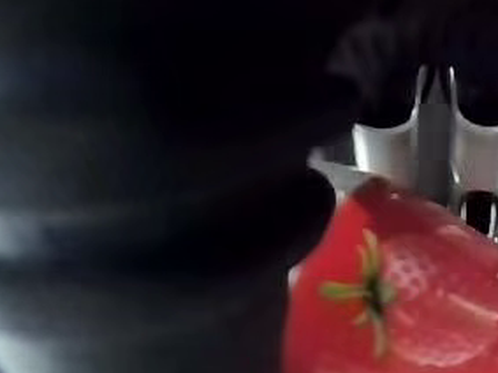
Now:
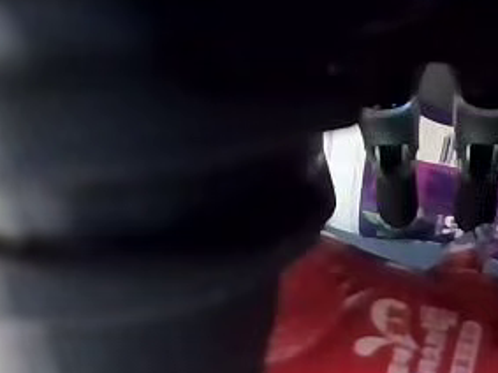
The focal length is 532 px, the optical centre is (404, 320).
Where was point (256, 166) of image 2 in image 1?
on the gripper
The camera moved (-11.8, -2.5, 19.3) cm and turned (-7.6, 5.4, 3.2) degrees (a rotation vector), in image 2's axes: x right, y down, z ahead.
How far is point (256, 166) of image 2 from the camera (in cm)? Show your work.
In image 1: it moves with the camera, so can't triangulate
Estimated depth ≈ 5.1 cm
